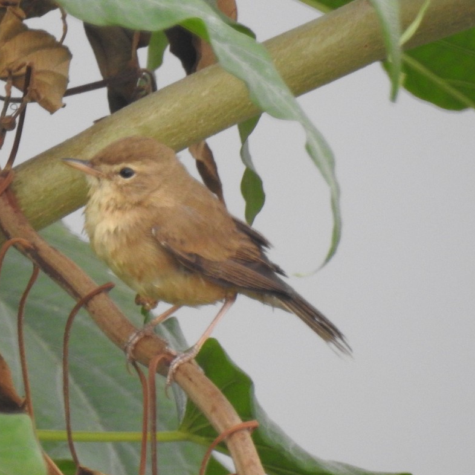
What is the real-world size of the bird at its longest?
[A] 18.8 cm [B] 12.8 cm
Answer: [B] 12.8 cm
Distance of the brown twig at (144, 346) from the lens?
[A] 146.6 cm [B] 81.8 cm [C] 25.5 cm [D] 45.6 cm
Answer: [D] 45.6 cm
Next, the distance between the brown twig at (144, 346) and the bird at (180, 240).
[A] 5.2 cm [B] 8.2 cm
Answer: [B] 8.2 cm
